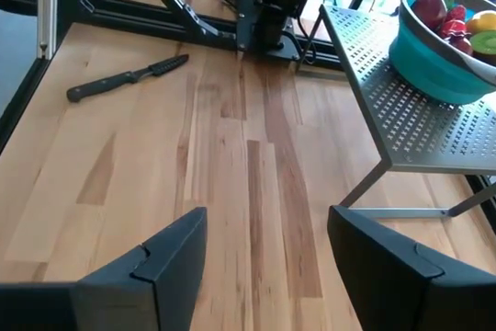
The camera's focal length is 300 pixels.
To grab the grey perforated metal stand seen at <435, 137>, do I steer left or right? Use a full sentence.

To grasp the grey perforated metal stand seen at <435, 137>, the jaws have to slide right.

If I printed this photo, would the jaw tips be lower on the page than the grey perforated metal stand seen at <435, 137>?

Yes.

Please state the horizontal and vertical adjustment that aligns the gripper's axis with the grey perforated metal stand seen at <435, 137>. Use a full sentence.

To line the gripper up with the grey perforated metal stand seen at <435, 137> in its own frame, it should move 22.1 cm right and 3.8 cm down.

